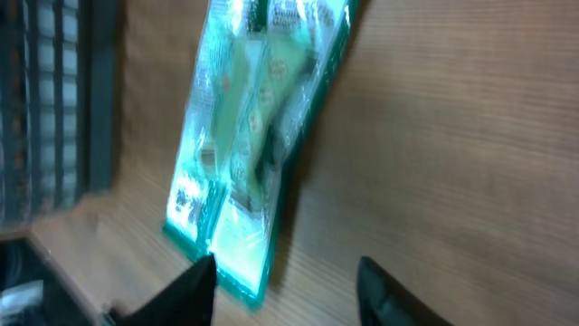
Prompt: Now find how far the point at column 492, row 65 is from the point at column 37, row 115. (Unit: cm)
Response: approximately 41.3 cm

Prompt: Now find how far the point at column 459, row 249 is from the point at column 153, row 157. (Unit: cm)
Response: approximately 31.2 cm

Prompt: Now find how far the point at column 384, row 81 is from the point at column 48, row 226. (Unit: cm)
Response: approximately 69.0 cm

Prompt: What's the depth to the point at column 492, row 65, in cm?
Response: approximately 15.0 cm

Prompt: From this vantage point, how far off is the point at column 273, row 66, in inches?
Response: approximately 7.6 in

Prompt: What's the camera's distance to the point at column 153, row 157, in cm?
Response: approximately 34.0 cm

